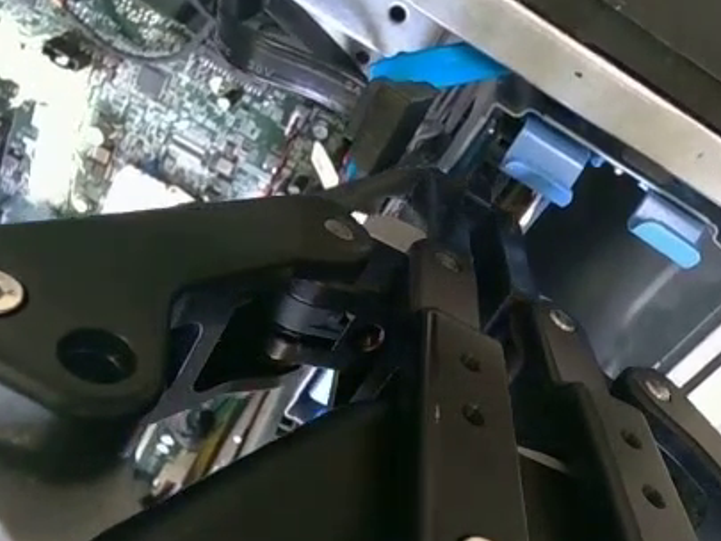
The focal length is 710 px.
1. Does the spot at (677, 20) sit beyond the 16 cm mark from the camera?
no
2. Range to the spot at (454, 440)?
7.8 cm
3. Which is nearest the camera out of the spot at (196, 130) and the spot at (634, 442)?
the spot at (634, 442)
4. What's the depth of the spot at (438, 235) in this frame?
13.0 cm
5. Estimate how far from the lens the spot at (207, 367) is.
10.3 cm
6. How far away does the spot at (691, 109) sit from the point where this was shot?
12.1 cm
